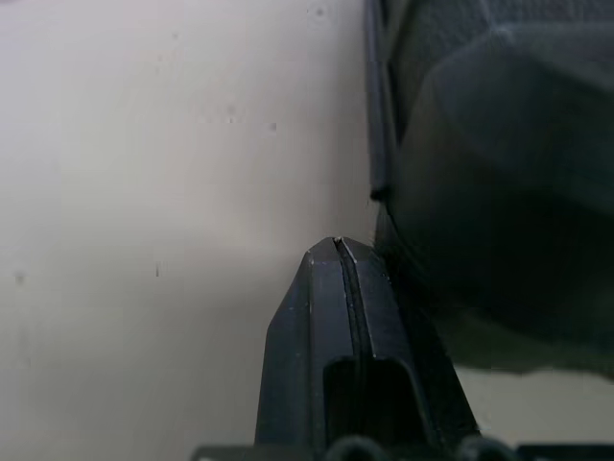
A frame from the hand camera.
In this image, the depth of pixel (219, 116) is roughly 13.2 cm.
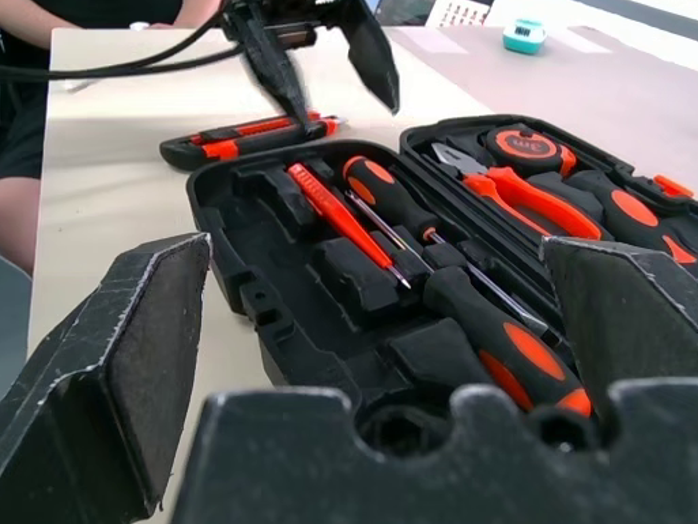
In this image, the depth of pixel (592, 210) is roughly 33.1 cm.
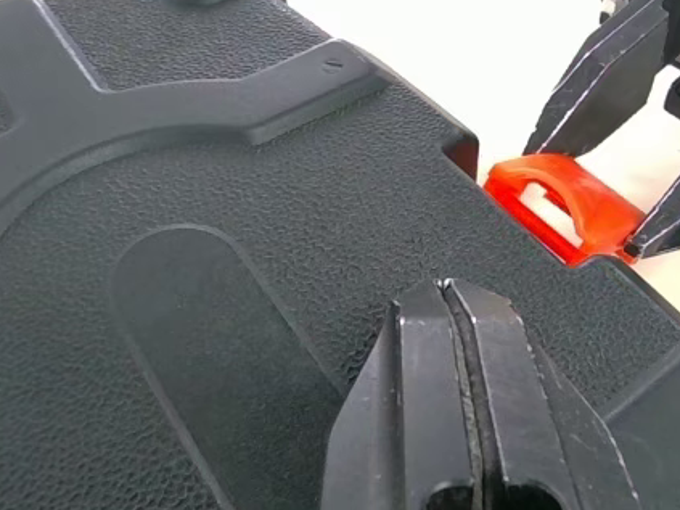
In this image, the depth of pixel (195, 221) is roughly 13.2 cm.
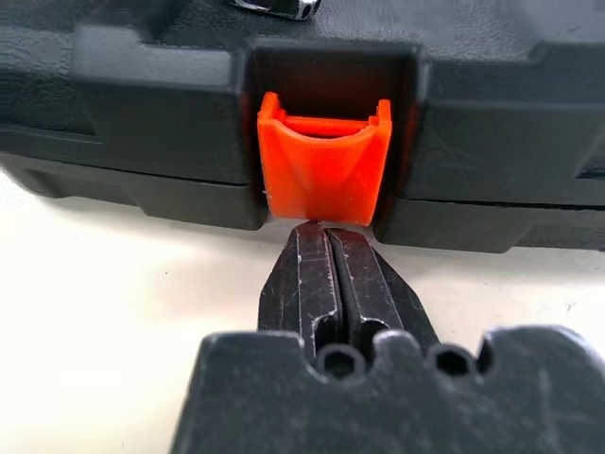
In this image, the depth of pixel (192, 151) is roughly 8.7 cm.
